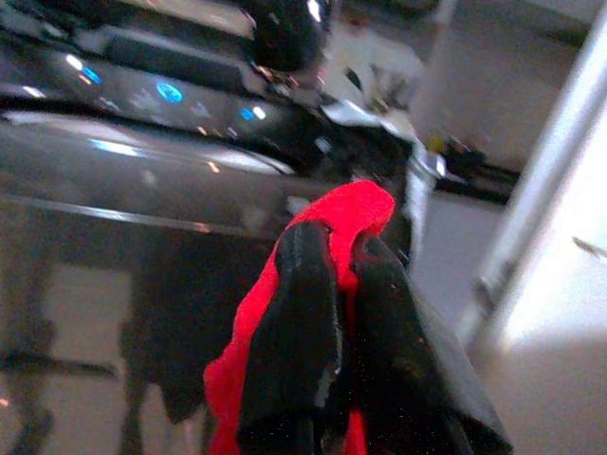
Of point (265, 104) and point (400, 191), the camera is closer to point (400, 191).
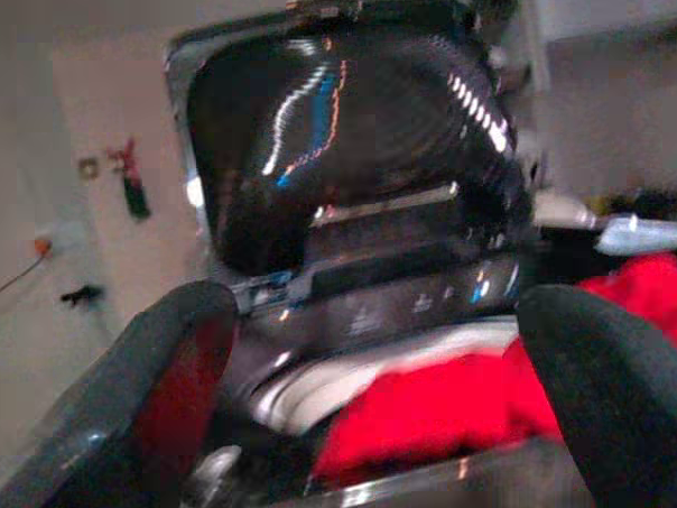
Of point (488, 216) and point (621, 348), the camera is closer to point (621, 348).
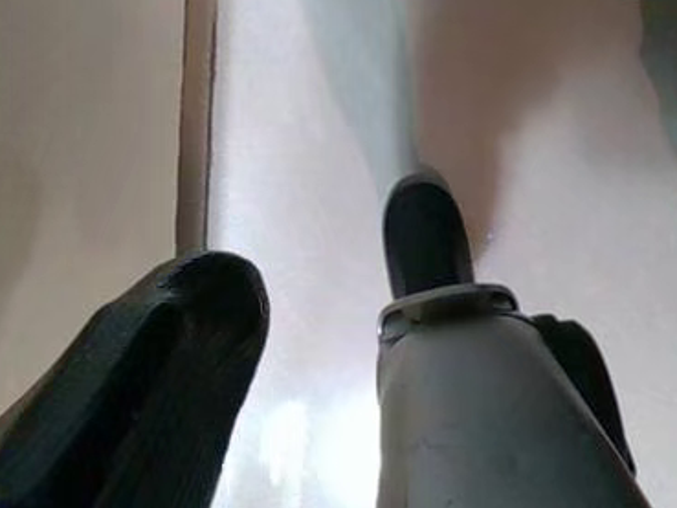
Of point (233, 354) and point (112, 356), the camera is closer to point (112, 356).
